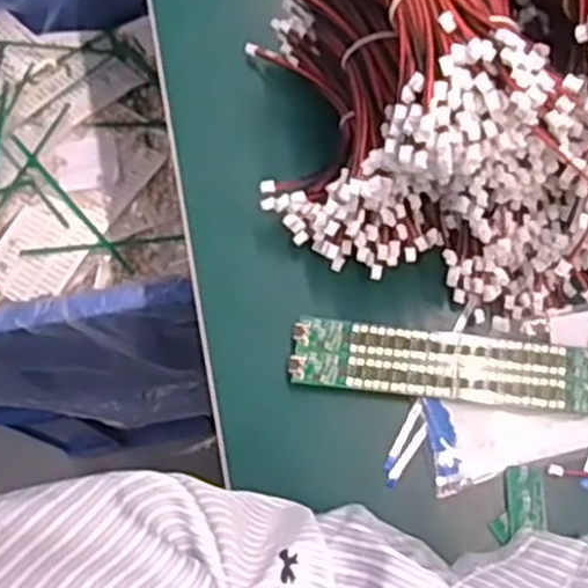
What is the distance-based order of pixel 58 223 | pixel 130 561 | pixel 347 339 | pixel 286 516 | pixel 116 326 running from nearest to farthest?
pixel 130 561 < pixel 286 516 < pixel 347 339 < pixel 116 326 < pixel 58 223

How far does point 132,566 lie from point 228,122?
27.3cm

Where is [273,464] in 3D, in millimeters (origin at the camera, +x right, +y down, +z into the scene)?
(-9, 85, 418)

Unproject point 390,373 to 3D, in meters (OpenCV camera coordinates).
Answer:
(0.050, 0.040, 0.420)

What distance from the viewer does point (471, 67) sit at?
1.067 ft

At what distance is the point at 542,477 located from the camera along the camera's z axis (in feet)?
1.328

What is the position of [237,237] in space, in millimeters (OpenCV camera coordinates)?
(-29, -31, 452)

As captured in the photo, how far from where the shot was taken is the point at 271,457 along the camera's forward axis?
41.9cm

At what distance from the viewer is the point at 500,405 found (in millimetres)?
414

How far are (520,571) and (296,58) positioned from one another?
31.0 cm

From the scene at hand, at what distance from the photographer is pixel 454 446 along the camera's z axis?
41.3cm

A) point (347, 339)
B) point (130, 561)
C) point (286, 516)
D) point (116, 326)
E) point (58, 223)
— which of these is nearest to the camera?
point (130, 561)

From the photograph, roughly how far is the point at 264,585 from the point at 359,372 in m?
0.148

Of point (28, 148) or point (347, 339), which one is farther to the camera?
point (28, 148)

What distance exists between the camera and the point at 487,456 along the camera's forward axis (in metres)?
0.410

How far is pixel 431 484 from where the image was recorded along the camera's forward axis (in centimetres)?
41.0

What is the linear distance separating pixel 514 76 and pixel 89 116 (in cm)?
57.2

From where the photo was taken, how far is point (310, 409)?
426 mm

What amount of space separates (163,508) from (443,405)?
0.568ft

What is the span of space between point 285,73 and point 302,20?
0.034 meters

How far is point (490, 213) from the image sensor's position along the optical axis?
1.305ft

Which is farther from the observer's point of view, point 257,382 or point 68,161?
point 68,161

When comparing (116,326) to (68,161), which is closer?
(116,326)
